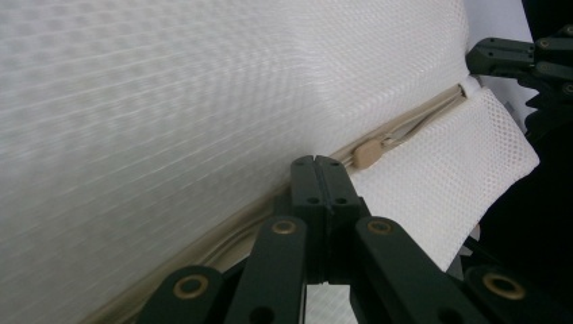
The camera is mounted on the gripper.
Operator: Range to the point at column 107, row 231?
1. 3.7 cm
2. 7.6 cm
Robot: 2
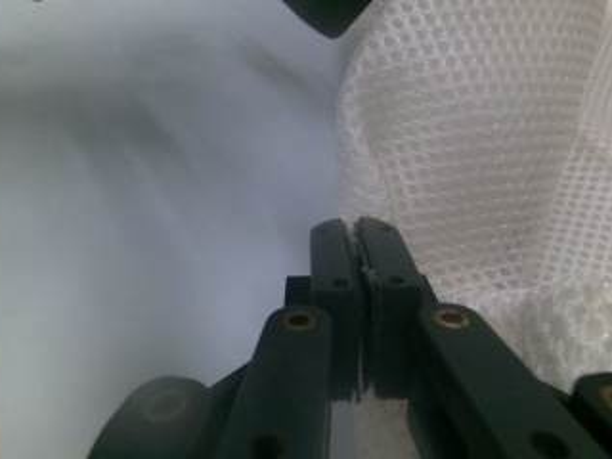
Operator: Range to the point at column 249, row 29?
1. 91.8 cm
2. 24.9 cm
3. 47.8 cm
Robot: 2
